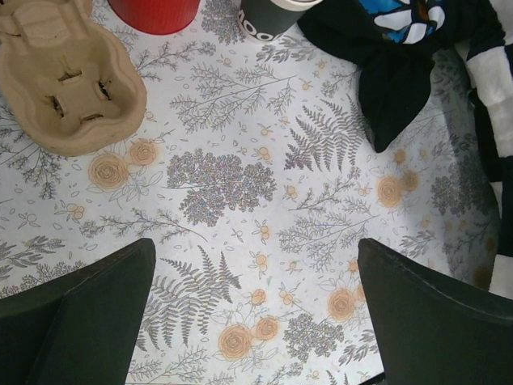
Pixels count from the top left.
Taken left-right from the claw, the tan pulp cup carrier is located 18.2 cm to the left.
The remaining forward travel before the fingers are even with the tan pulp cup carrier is 21.3 cm.
